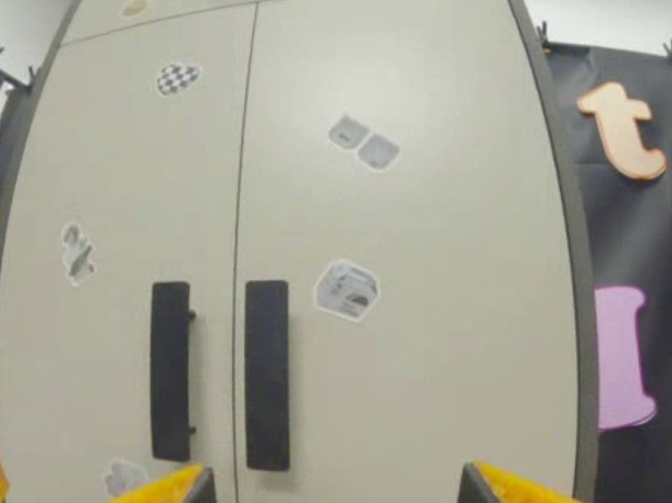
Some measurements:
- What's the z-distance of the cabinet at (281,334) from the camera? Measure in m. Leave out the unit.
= 0.312
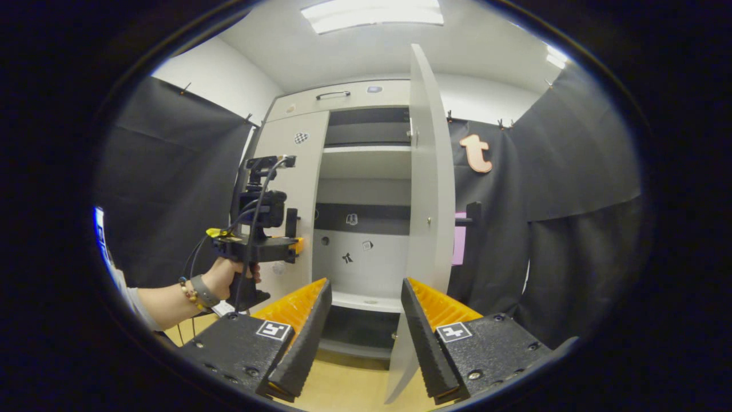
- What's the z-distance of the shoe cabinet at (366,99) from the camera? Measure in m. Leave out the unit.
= 0.460
